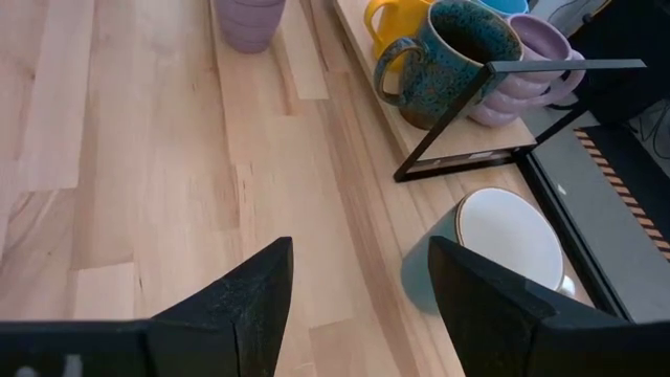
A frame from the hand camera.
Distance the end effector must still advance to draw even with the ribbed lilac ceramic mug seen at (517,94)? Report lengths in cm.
29.5

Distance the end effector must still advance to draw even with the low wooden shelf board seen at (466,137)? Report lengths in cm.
31.3

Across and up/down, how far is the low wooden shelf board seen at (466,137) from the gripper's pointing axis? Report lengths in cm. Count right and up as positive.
(+15.2, -2.9)

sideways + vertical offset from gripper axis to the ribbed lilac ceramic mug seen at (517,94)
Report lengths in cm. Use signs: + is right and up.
(+19.6, +2.4)

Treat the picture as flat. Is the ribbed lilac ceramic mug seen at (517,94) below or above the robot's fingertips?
above

